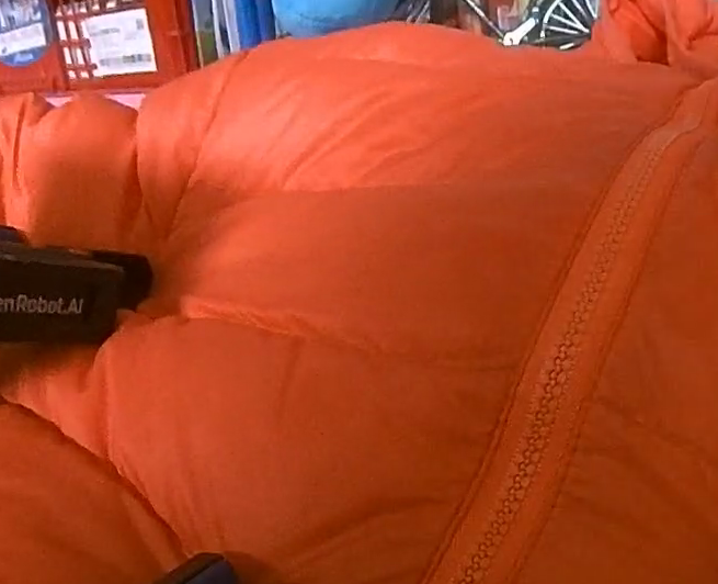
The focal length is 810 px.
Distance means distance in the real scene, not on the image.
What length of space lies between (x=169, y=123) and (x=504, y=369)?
6.84 inches

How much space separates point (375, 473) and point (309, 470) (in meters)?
0.013

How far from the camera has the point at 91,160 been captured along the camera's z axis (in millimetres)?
282

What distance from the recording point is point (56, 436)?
175 millimetres

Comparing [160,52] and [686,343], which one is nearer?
[686,343]

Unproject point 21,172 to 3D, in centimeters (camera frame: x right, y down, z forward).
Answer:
(-12.9, -4.6, 29.1)

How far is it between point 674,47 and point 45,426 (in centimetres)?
23.7

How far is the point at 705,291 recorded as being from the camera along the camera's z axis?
0.504ft

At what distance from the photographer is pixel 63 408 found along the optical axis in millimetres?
180

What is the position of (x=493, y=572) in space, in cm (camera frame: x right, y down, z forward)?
(2.1, 4.5, 12.5)

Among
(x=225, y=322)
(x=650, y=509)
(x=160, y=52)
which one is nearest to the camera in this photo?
(x=650, y=509)

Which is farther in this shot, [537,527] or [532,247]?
[532,247]

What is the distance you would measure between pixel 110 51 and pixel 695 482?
489mm

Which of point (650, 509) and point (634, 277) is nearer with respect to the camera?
point (650, 509)

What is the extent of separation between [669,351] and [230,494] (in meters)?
0.088

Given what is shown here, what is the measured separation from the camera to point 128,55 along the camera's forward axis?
0.511 meters

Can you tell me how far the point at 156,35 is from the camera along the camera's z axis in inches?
19.32

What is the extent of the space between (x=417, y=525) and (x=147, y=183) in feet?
0.581

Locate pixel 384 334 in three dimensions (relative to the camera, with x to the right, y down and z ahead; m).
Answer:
(0.005, 0.009, 0.174)

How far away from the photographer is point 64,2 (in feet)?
1.709

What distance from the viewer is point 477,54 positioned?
0.825 ft

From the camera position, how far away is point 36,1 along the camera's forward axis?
536mm

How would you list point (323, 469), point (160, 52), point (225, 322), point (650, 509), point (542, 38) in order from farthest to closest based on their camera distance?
point (160, 52) → point (542, 38) → point (225, 322) → point (323, 469) → point (650, 509)
